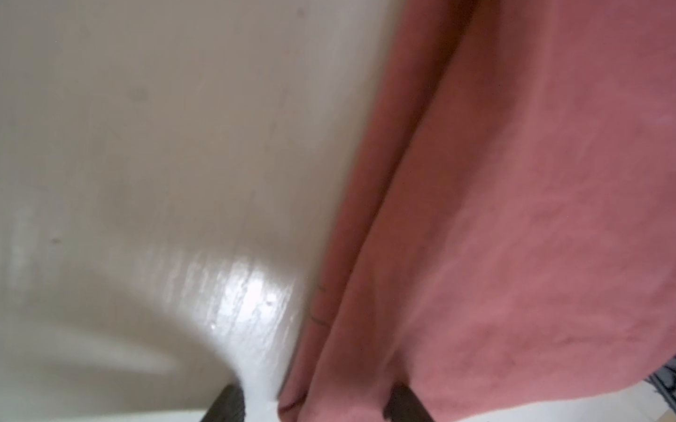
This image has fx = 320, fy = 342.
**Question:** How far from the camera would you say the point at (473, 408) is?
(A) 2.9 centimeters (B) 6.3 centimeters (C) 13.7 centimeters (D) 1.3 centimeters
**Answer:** C

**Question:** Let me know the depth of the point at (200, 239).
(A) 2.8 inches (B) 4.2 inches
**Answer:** A

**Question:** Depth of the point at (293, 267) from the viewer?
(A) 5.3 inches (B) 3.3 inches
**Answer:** B

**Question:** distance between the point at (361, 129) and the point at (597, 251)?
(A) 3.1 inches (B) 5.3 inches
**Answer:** A

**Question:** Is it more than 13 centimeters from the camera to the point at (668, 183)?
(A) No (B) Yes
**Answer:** A

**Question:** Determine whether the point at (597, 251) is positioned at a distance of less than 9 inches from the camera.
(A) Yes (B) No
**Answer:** A

